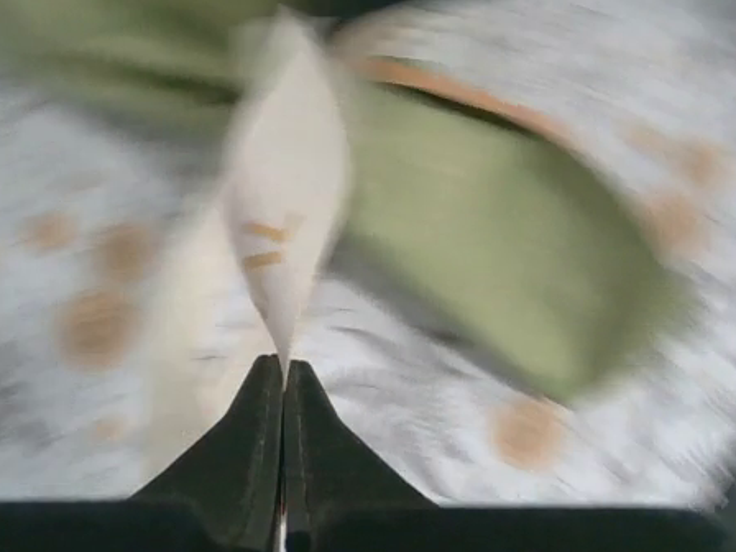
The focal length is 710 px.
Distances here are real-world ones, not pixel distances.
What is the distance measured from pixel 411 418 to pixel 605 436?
0.11 m

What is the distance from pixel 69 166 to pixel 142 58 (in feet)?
0.32

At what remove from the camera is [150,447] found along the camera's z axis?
352 millimetres

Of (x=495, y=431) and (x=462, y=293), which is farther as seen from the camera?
(x=495, y=431)

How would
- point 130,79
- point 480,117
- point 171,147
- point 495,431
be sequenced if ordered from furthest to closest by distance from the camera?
point 495,431 > point 171,147 > point 480,117 > point 130,79

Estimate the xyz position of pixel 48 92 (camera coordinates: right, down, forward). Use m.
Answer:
(-0.163, -0.094, 0.346)

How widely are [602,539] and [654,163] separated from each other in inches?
16.85

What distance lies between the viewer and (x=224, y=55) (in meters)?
0.30

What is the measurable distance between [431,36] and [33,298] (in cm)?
25.4

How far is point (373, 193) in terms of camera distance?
1.034 ft

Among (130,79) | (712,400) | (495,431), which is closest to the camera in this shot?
(130,79)

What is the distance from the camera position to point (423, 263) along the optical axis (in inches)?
12.81

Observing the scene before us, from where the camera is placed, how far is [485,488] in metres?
0.39

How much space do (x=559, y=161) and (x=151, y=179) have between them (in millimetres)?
202

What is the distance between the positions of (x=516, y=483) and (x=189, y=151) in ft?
0.83

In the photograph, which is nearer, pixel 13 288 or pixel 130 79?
pixel 130 79

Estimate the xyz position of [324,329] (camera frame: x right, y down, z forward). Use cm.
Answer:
(-2.4, 2.8, 37.6)

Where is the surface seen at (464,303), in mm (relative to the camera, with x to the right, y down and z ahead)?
(44, 13, 338)

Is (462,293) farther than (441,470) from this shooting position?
No

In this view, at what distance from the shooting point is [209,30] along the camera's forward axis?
297 millimetres

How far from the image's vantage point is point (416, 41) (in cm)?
39.3

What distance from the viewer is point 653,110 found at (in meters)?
0.43

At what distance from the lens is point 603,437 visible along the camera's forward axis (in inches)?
16.21
